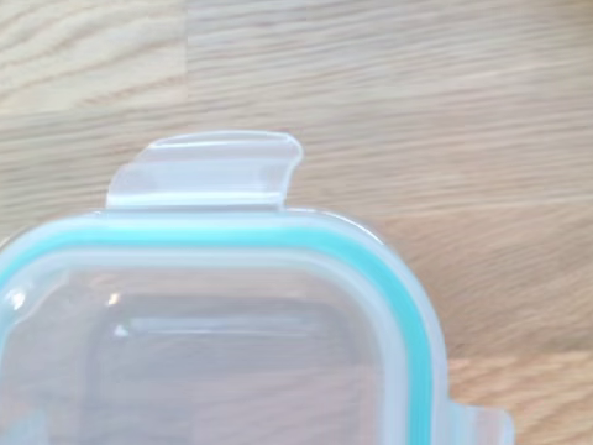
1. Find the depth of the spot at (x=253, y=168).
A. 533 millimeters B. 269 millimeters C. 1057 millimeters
B
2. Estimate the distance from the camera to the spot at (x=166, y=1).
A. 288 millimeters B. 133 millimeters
A
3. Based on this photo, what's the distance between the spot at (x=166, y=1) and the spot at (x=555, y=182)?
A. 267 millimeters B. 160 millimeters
B
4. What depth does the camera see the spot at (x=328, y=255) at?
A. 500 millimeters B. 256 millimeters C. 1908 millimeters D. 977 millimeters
B
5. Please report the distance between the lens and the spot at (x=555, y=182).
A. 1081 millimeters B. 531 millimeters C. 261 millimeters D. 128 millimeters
C
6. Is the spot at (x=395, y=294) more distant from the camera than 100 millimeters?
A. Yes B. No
A
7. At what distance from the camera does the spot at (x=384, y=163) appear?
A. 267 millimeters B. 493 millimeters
A
